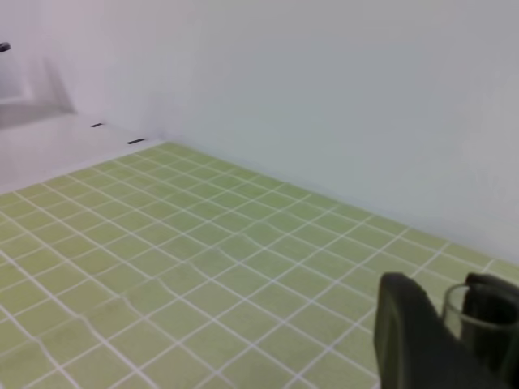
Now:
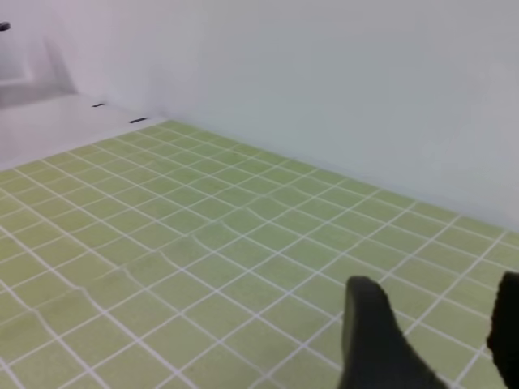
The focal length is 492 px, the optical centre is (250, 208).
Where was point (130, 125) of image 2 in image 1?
[129, 146]
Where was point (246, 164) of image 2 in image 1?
[243, 188]
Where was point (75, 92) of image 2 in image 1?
[73, 112]
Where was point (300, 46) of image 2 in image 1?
[295, 76]
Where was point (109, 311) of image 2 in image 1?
[109, 340]
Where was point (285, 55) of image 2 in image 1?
[280, 84]
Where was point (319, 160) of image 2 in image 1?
[314, 185]
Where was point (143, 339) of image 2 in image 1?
[142, 370]
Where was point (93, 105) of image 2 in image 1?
[91, 125]
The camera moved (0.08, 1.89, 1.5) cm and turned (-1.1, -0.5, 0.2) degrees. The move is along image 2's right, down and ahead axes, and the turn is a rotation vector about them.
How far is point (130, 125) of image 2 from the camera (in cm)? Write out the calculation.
Match in image 1: (129, 146)
Lens distortion: small
With the camera's turn undone = (129, 146) rotated by (1.1, 0.5, -0.2) degrees = (133, 137)
Disparity in y = 137 - 125 = 12 px
Pixels from centre = 137 - 208 = -71 px
Depth = (focal length · move down - pixels from centre · move ahead) / disparity = (492 · 1.89 - (-71) · 1.5) / 12 = (929.88 - (-106.5)) / 12 = 1036.38 / 12 = 86.4 cm
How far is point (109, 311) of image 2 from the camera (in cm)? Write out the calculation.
Match in image 1: (109, 340)
Lens distortion: small
With the camera's turn undone = (109, 340) rotated by (1.1, 0.5, -0.2) degrees = (115, 330)
Disparity in y = 330 - 311 = 19 px
Pixels from centre = 330 - 208 = 122 px
Depth = (focal length · move down - pixels from centre · move ahead) / disparity = (492 · 1.89 - 122 · 1.5) / 19 = (929.88 - 183) / 19 = 746.88 / 19 = 39.3 cm
